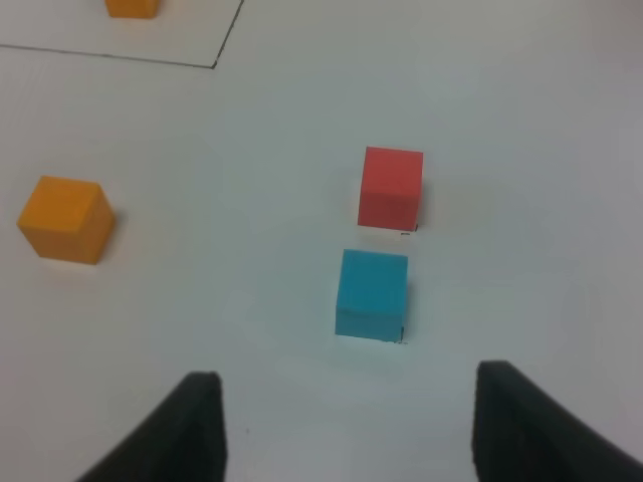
Tell me the distance between the camera and the orange cube at x=64, y=218.
Answer:
Approx. 15.5 inches
From this photo, how wide is the red cube at x=392, y=186?
Answer:
Approx. 1.6 inches
Set the gripper width for the orange cube at x=64, y=218: how wide is it?
Answer:
Approx. 2.4 inches
